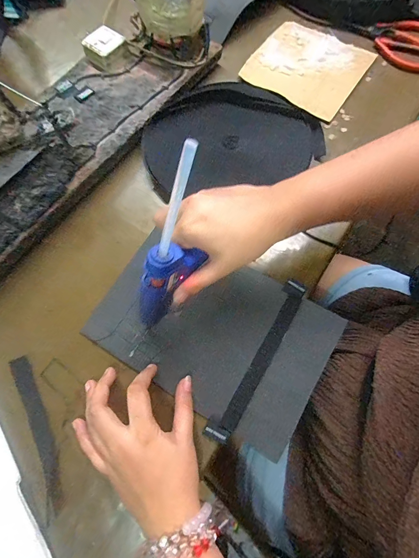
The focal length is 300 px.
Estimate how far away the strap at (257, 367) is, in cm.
31.7
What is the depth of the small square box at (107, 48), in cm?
41.6
